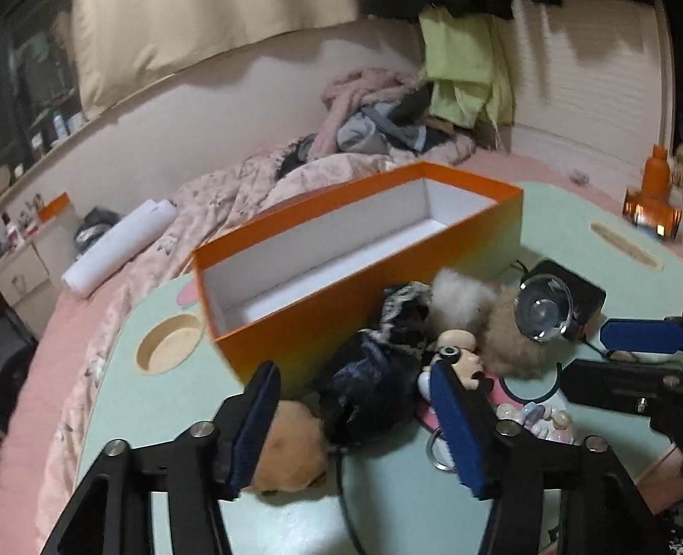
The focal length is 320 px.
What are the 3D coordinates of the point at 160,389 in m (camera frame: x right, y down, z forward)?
(-0.139, 0.084, 0.203)

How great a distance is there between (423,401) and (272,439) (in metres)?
0.08

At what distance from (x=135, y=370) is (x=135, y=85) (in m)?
1.35

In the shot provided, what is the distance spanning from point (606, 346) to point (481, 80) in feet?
3.35

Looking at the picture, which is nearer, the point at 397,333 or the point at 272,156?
the point at 397,333

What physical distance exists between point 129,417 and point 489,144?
1242mm

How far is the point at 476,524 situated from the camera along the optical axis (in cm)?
9.6

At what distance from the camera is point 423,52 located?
121.2 cm

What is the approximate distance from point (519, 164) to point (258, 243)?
946 millimetres

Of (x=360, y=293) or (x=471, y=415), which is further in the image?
(x=360, y=293)

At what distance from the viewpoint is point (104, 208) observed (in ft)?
3.76

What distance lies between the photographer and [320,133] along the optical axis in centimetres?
96.2

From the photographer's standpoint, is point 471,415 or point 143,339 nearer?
point 471,415

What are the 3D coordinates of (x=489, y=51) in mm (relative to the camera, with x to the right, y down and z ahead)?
(474, -751, 761)

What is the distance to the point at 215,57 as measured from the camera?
1013 mm

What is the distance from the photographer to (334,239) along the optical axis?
0.947 feet

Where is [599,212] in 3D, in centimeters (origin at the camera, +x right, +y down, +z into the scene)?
(30.2, -8.0, 27.5)

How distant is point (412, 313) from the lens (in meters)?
0.15

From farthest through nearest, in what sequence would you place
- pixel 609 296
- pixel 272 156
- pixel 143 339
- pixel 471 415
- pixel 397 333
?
pixel 272 156
pixel 143 339
pixel 609 296
pixel 397 333
pixel 471 415

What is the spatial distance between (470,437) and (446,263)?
5.18 inches

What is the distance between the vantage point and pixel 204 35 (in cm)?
89.8

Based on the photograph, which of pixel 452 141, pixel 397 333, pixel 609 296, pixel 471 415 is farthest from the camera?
pixel 452 141

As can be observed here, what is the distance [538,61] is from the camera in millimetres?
658
